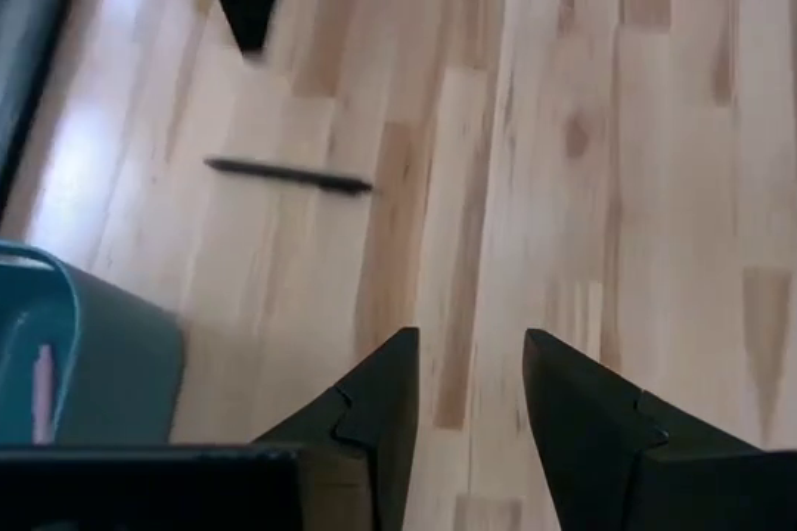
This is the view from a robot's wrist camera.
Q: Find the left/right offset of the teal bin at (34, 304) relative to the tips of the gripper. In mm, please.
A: Left by 328 millimetres
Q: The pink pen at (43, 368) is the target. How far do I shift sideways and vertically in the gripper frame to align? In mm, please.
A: Left by 318 millimetres, down by 143 millimetres
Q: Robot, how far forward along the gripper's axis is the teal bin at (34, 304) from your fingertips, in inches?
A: ~9.6 inches
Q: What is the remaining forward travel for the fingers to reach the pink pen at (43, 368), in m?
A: ~0.223 metres
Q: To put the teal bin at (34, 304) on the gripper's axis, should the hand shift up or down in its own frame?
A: Down
